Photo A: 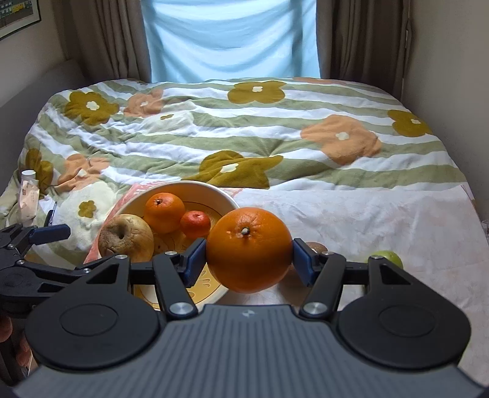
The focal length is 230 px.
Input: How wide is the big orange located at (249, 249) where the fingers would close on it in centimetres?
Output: 4.9
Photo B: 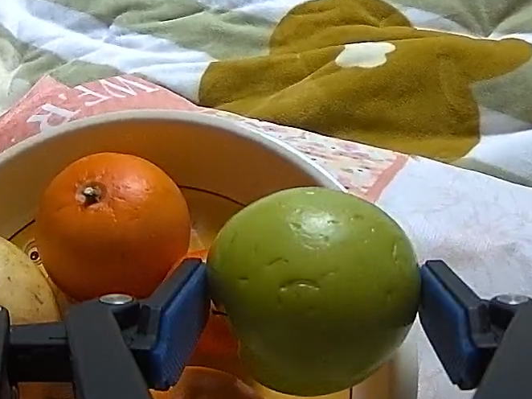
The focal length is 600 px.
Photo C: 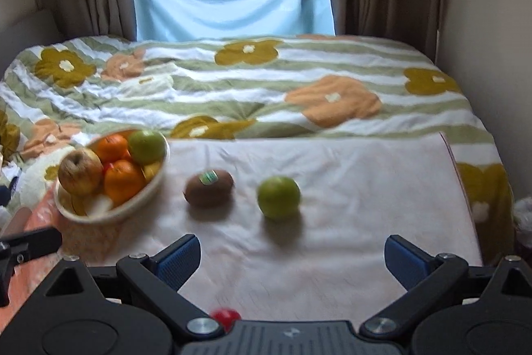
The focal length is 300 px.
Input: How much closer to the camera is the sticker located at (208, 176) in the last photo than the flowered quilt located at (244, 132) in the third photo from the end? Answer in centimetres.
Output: 41.9
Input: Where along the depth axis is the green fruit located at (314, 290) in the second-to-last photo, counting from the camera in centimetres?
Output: 11.8
